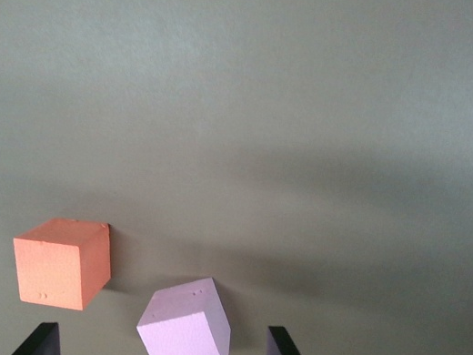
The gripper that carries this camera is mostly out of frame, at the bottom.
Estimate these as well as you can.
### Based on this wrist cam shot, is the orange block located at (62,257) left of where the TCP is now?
yes

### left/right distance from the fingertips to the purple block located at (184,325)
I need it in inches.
0.4 inches right

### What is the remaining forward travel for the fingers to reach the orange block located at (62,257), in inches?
about 4.9 inches

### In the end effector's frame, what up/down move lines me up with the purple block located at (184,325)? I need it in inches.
1.6 inches down

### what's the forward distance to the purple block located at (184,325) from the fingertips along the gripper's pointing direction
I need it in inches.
about 4.6 inches

